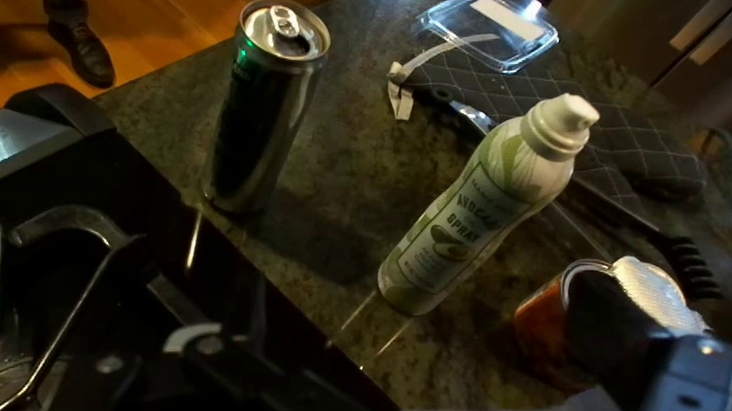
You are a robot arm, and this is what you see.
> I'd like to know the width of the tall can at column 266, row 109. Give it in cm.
~5.3 centimeters.
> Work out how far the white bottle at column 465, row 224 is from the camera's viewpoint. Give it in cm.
~34.8 centimeters.
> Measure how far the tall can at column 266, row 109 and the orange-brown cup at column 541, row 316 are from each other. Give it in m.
~0.269 meters.
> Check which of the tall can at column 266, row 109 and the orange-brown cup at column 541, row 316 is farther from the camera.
The orange-brown cup.
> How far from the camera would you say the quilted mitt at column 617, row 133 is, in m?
~0.624 meters.
